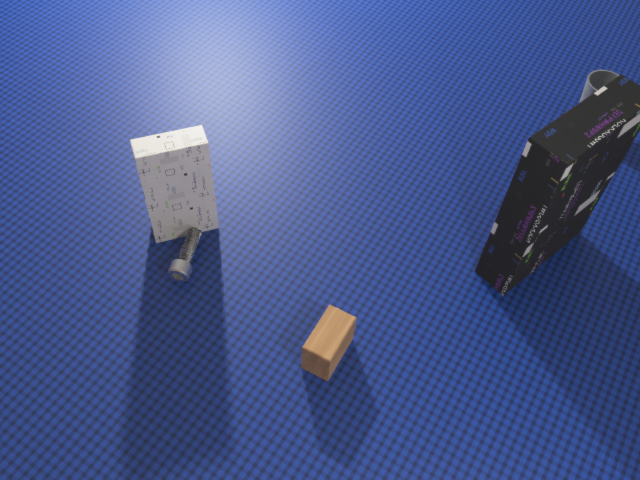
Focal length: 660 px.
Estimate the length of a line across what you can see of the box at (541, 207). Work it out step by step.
Real span ≈ 32.5 cm
Opposite edges: (494, 288), (618, 76)
Apparent span = sqrt((618 - 494)^2 + (288 - 76)^2) = 246 px
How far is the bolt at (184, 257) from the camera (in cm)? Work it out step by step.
Real span ≈ 8.3 cm
Opposite edges: (176, 280), (196, 228)
Apparent span = sqrt((196 - 176)^2 + (280 - 228)^2) = 56 px
Depth = focal length * real span / apparent span = 660 * 8.3 / 56 = 97.8 cm
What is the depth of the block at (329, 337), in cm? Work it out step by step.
Real span ≈ 8.9 cm
Opposite edges: (310, 371), (345, 312)
Apparent span = sqrt((345 - 310)^2 + (371 - 312)^2) = 69 px
Depth = focal length * real span / apparent span = 660 * 8.9 / 69 = 85.1 cm
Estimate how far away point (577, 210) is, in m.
0.922
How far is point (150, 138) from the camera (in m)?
0.868
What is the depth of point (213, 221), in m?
0.994
